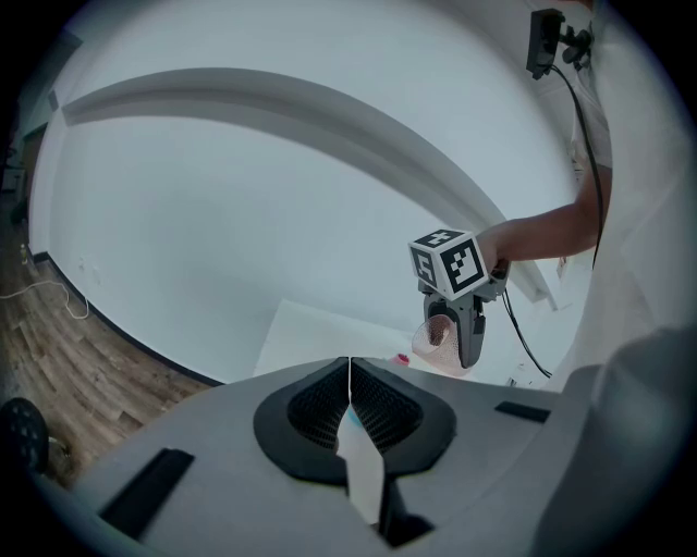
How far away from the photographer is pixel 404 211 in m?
0.632

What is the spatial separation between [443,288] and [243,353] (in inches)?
32.79

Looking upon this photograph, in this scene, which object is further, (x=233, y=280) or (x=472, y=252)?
(x=233, y=280)

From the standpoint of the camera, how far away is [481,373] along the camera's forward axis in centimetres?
115.9

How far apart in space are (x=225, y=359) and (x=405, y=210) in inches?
42.17

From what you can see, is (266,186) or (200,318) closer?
(266,186)

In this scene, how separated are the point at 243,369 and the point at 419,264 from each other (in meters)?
0.900

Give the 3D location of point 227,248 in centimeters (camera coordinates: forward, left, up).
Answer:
(53.3, 46.4, 11.3)

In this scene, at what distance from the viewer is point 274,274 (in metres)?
0.595

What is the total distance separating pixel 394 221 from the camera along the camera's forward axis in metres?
0.635

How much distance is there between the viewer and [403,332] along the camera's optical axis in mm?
736

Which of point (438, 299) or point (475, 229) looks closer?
point (438, 299)

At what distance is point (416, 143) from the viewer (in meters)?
0.459

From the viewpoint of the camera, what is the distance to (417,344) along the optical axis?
25.4 centimetres

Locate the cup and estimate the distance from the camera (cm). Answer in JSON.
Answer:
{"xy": [439, 336], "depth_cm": 24.5}

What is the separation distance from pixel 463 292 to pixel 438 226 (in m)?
0.624

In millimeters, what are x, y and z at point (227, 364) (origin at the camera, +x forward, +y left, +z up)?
(646, 606, -429)

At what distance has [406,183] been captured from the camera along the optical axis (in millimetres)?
603
